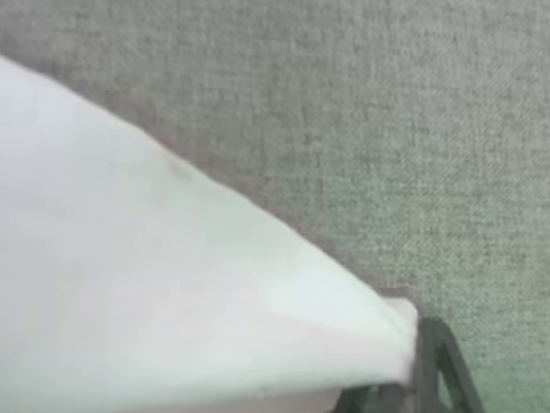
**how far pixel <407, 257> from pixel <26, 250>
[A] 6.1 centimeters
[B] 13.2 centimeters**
[A] 6.1 centimeters

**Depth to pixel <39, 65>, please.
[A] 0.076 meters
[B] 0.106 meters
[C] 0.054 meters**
[B] 0.106 meters

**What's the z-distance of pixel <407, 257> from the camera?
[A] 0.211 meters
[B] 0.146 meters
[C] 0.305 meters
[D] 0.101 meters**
[D] 0.101 meters

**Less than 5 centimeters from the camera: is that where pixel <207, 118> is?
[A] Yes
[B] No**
[B] No

